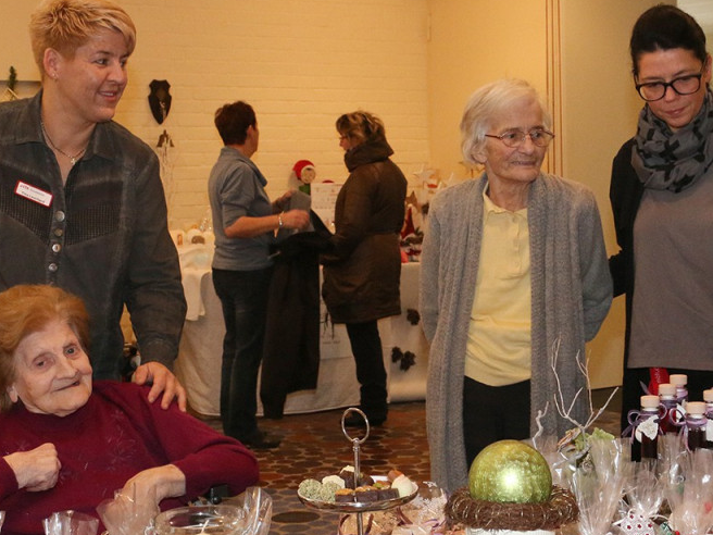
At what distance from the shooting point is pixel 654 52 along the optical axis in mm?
2772

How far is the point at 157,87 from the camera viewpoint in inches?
318

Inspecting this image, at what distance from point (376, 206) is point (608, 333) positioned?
2.14m

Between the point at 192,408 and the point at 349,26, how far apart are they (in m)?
3.11

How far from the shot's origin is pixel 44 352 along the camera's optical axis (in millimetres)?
2402

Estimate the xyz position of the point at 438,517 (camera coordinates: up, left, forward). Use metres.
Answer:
(-0.41, -0.13, 2.09)

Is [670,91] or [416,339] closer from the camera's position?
[670,91]

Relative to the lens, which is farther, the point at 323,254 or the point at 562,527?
the point at 323,254

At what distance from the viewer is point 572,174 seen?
24.7 ft

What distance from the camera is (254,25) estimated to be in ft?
27.7

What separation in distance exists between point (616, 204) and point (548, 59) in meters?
4.55

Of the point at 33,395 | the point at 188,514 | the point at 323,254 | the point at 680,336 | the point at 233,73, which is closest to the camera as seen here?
the point at 188,514

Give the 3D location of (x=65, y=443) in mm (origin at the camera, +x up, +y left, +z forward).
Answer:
(-331, 549, 2443)

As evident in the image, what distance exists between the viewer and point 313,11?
8.65 metres

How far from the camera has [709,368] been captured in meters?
2.81

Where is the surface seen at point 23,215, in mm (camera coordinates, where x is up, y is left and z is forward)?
(111, 714, 2770)

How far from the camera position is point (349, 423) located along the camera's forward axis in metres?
6.84

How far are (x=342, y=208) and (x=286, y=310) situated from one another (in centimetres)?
59

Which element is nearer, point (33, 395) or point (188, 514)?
point (188, 514)

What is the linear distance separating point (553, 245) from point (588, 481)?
115 centimetres

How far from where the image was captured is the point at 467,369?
3.15 meters

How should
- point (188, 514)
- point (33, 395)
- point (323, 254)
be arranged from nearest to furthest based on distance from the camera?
point (188, 514) < point (33, 395) < point (323, 254)

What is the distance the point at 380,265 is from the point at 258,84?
246 centimetres
